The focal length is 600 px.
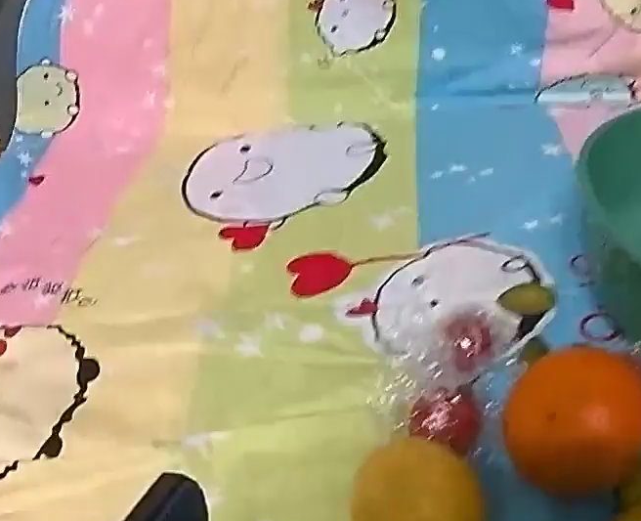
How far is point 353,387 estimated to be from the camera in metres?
0.300

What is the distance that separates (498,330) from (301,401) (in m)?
0.112

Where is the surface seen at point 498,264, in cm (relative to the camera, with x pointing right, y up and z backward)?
(10.8, -0.2, -35.2)

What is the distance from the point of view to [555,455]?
209 mm

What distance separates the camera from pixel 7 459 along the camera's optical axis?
0.298 m

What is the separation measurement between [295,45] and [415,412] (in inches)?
16.04

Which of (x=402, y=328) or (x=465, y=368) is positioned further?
(x=402, y=328)

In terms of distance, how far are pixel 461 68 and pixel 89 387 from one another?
427 mm

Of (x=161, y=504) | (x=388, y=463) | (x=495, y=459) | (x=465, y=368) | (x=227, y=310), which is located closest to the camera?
(x=161, y=504)

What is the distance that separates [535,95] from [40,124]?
0.514m

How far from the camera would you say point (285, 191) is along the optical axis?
0.454 m

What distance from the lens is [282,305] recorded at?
1.175 ft

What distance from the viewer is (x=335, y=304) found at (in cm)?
35.0

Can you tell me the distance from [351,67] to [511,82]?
0.155 metres

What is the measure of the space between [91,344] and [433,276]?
0.719 feet

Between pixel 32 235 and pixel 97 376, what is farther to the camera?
pixel 32 235

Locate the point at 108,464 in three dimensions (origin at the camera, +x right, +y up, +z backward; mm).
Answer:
(-115, -101, -287)

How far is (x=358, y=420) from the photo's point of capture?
283 millimetres

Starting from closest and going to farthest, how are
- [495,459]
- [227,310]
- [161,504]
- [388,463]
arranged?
[161,504] → [388,463] → [495,459] → [227,310]

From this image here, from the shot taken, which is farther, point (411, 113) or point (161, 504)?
point (411, 113)

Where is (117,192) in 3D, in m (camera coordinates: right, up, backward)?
(-0.179, 0.060, -0.500)

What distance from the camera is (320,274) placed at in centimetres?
37.4

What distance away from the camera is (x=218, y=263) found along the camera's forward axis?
401 mm
